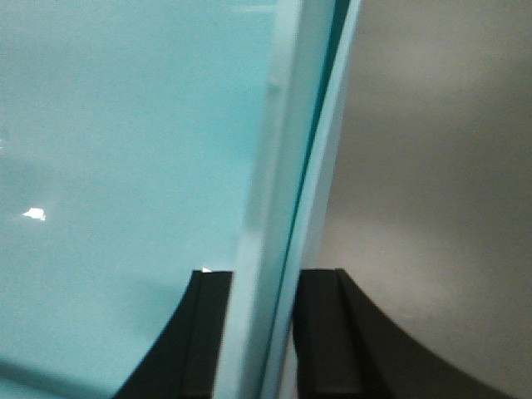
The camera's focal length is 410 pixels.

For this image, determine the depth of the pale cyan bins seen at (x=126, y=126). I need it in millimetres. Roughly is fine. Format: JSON {"answer_mm": 199}
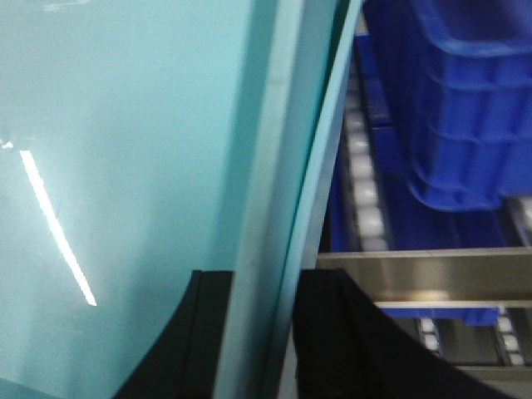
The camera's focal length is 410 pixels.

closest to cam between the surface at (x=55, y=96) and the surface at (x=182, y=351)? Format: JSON {"answer": "surface at (x=182, y=351)"}
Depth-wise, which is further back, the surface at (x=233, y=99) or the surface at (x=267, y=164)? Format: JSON {"answer": "surface at (x=233, y=99)"}
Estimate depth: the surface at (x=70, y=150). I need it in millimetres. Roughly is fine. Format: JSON {"answer_mm": 196}
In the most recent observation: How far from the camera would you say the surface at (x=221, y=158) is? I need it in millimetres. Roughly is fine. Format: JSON {"answer_mm": 191}
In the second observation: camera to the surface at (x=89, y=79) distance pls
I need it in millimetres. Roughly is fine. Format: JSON {"answer_mm": 197}
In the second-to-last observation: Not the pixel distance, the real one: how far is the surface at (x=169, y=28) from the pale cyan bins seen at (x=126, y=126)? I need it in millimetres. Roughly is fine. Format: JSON {"answer_mm": 51}
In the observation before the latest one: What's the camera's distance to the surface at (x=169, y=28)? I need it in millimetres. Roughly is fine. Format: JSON {"answer_mm": 197}
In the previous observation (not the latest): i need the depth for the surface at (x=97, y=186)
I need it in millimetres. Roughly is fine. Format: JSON {"answer_mm": 200}
